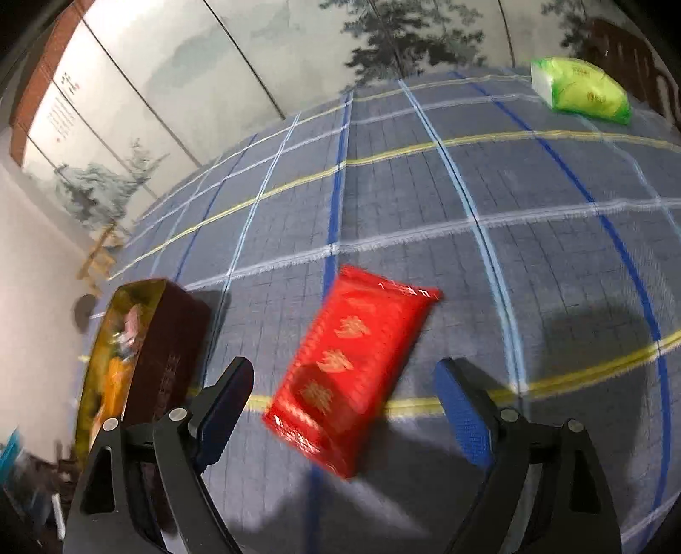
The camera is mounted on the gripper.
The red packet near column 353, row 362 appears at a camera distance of 5 inches.
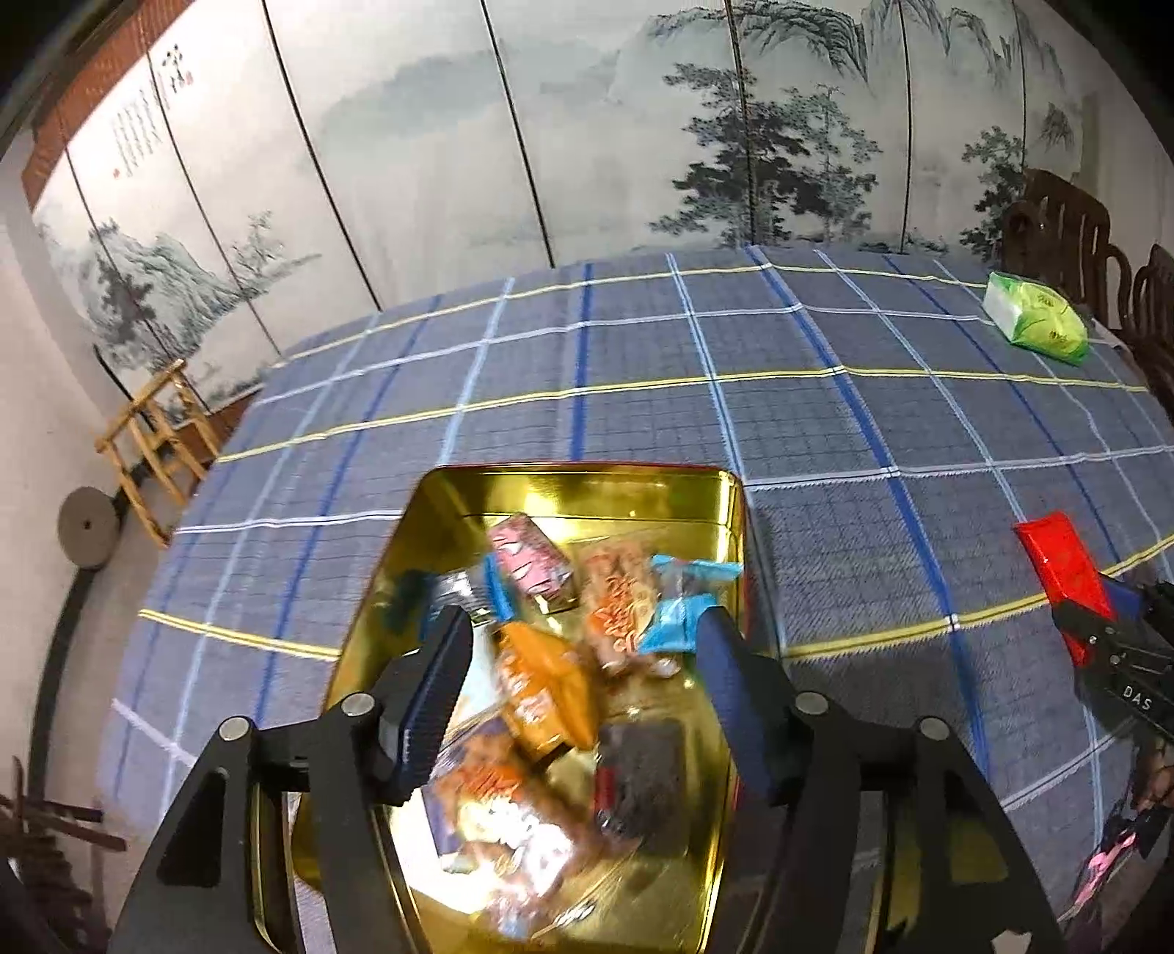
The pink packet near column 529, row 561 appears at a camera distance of 9 inches.
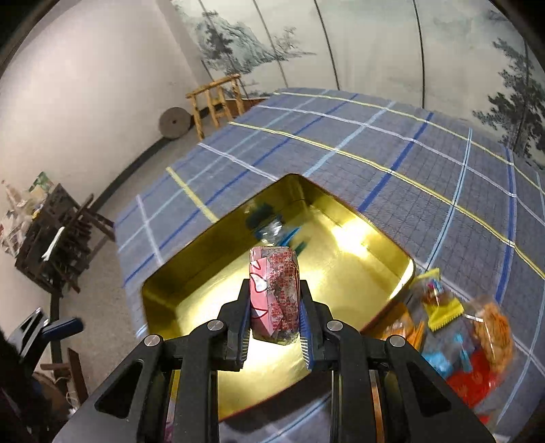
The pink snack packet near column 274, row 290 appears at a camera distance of 4 inches.
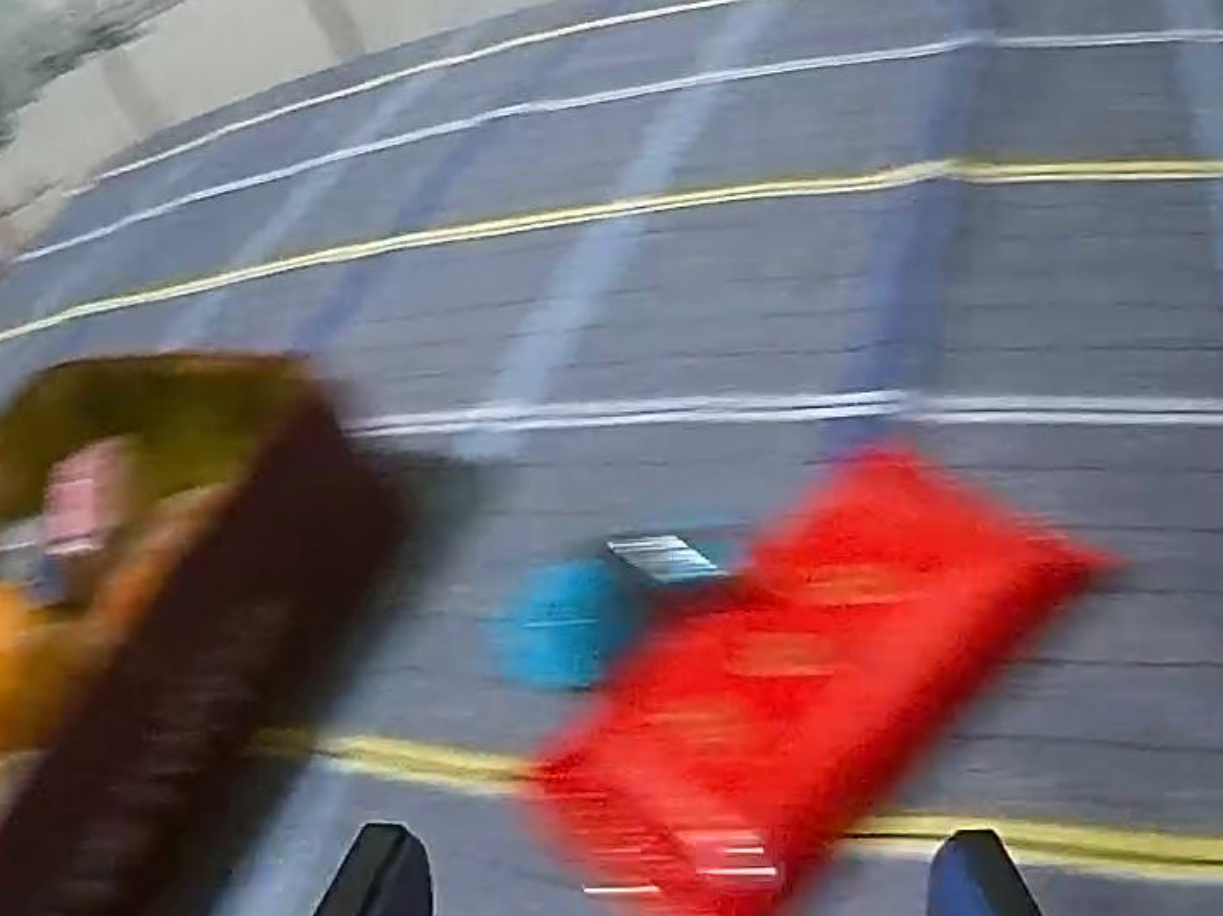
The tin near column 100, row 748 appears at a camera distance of 8 inches.
